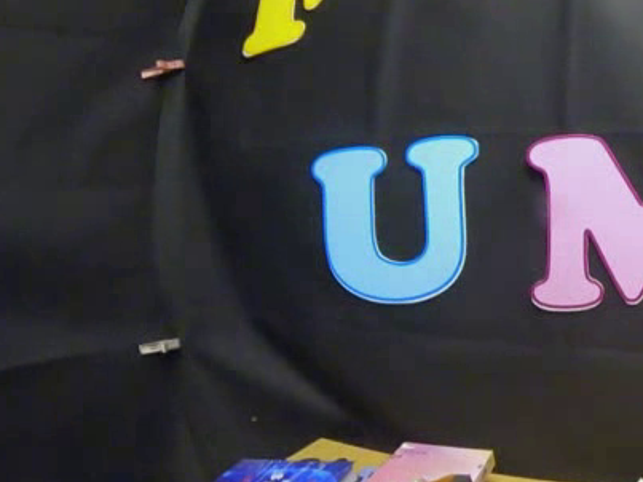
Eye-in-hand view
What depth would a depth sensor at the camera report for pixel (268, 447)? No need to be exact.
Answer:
Pixel (268, 447) sits about 1.29 m away.
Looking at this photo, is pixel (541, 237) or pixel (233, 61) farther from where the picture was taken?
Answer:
The more distant is pixel (233, 61).
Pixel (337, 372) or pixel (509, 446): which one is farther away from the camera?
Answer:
Pixel (337, 372) lies farther out.
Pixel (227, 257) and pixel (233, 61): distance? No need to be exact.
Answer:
It's about 0.52 m.
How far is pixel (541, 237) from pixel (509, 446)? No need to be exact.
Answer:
Straight line: 0.43 m.
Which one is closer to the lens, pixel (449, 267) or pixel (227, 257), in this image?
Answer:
It's pixel (449, 267).
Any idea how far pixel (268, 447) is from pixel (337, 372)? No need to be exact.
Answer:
It comes to 0.41 m.
